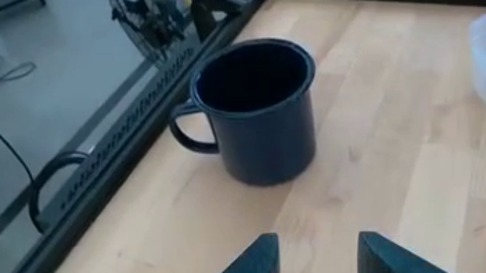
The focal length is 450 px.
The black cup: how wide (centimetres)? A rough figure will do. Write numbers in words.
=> eleven centimetres
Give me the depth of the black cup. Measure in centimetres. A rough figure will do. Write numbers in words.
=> forty-one centimetres
